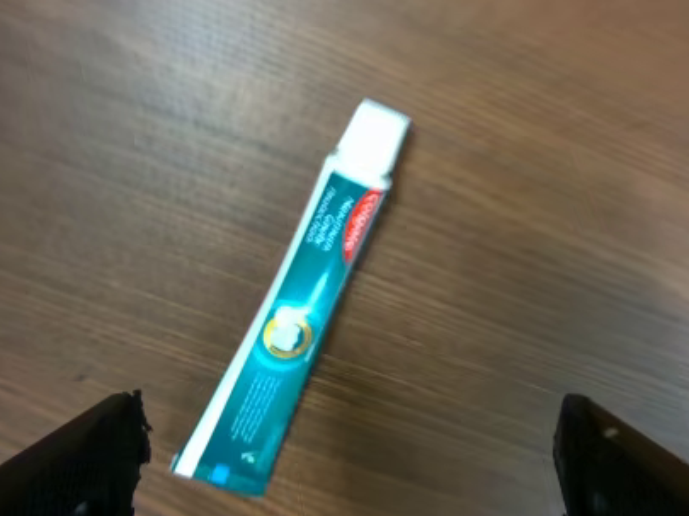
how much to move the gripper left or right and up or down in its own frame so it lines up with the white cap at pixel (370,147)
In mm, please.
6 mm right, 21 mm up.
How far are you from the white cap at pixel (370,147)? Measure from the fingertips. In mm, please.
90 mm.
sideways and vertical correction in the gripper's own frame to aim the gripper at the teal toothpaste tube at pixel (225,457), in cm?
4.4 cm left, 8.5 cm down.
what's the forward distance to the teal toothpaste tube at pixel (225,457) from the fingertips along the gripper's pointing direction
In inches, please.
2.6 in.
